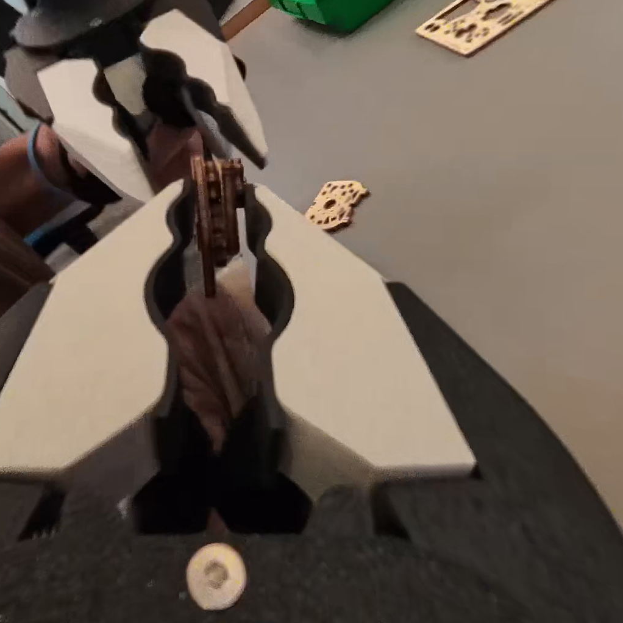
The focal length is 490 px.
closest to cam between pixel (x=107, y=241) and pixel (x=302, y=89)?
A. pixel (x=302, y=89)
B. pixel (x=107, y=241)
B

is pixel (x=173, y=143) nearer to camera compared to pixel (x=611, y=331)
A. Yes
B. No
B

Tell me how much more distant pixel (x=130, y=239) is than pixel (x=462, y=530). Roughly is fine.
4 centimeters

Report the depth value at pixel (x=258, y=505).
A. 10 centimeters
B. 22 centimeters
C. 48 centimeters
B

